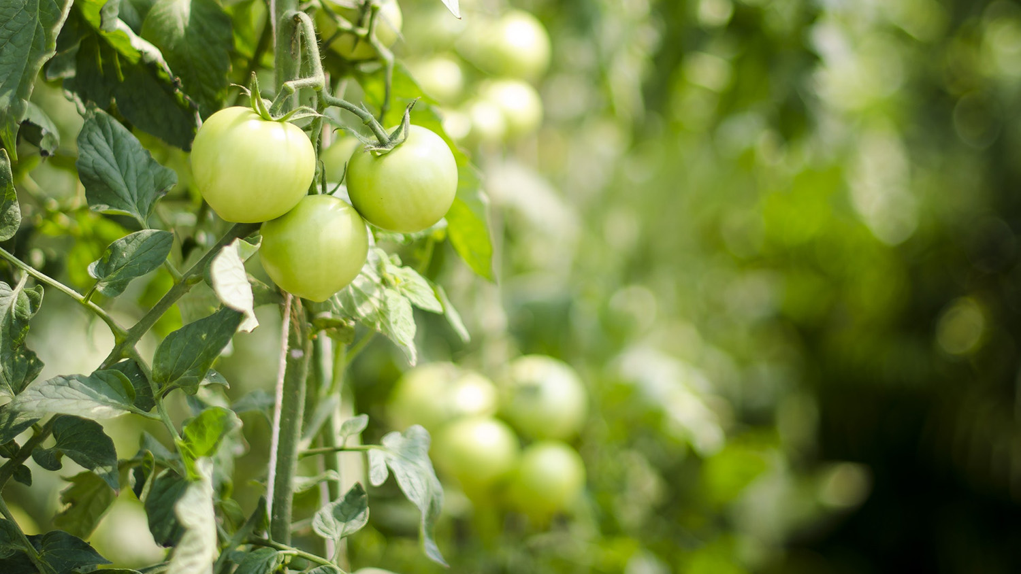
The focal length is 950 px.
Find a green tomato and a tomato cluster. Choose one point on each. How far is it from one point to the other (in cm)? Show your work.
Green tomato: pixel (251, 165), depth ≈ 45.8 cm
Tomato cluster: pixel (318, 224), depth ≈ 48.4 cm
Gap across the image ≈ 3.7 cm
Depth gap = 48.4 − 45.8 = 2.6 cm
Distance = √(gap across the image² + depth gap²) = √(3.7² + 2.6²) = 4.5 cm
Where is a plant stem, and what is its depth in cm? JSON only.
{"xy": [290, 425], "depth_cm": 53.4}
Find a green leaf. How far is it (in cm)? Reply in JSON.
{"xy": [414, 479], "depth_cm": 53.3}
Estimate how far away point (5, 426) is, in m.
0.468
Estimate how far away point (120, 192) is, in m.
0.518
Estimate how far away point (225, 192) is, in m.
0.463
